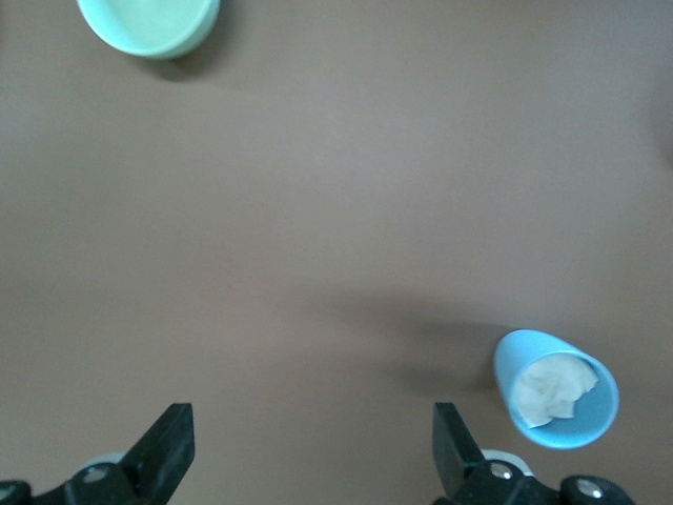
the light blue cup at (522, 347) forward distance from tips along the gripper's pointing direction (centimetres):
20.2
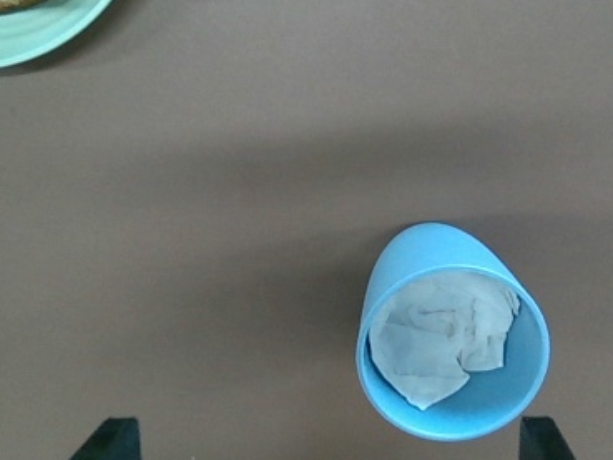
the light blue cup at (427, 248) forward distance from tips along the gripper's pointing direction (centimetres):
13.4
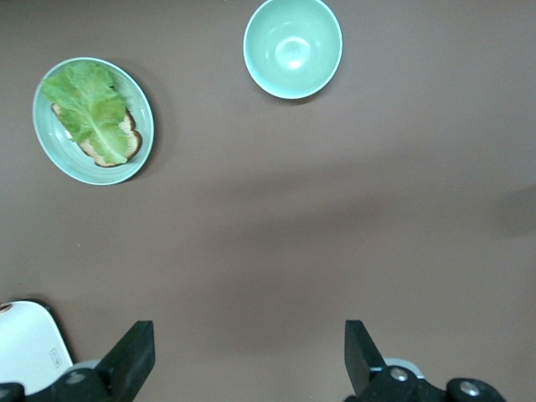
the light blue cup at (293, 38) forward distance from tips along the gripper's pointing direction (centimetres):
33.3
